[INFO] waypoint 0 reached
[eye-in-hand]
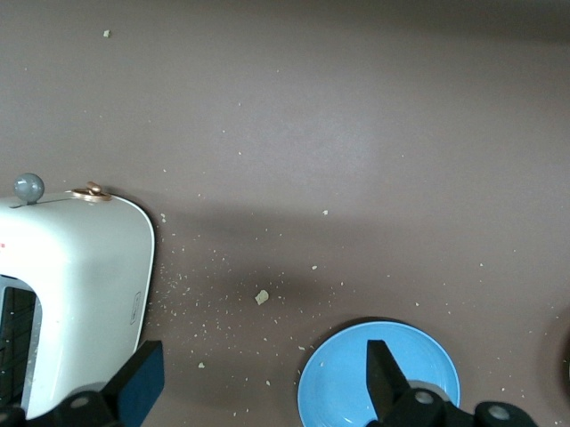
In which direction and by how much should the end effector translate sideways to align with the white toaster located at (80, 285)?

Left: 158 mm.

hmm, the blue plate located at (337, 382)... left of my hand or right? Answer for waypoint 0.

Right.

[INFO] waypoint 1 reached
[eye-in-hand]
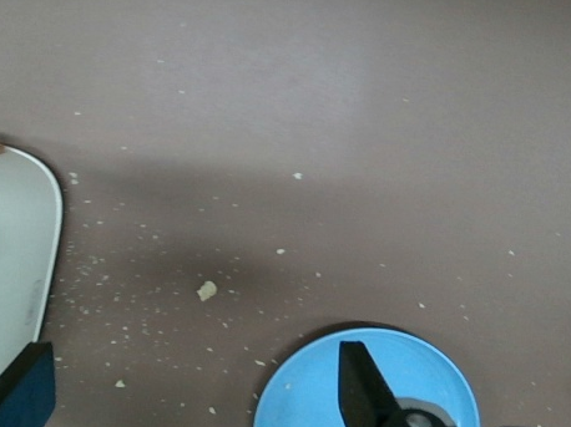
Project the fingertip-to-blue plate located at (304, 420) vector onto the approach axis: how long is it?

261 mm.

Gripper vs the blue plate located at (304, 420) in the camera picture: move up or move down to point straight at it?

Down.

